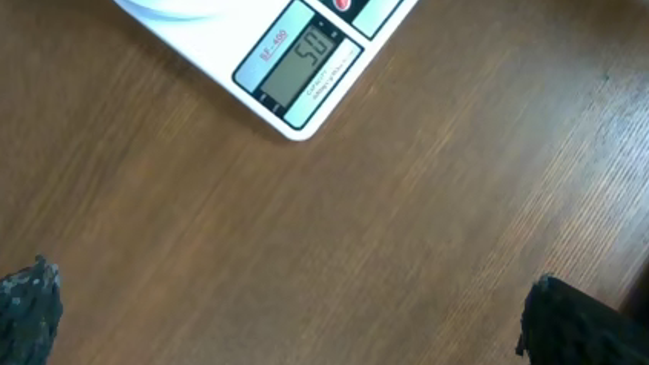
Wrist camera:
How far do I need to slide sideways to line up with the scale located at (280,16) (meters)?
Probably 0.012 m to the left.
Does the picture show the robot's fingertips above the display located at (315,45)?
No.
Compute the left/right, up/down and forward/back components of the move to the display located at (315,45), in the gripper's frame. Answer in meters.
Go 0.010 m to the right, 0.022 m down and 0.234 m forward.
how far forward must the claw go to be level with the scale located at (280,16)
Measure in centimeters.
24.2 cm.
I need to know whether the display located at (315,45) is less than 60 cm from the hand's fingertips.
Yes
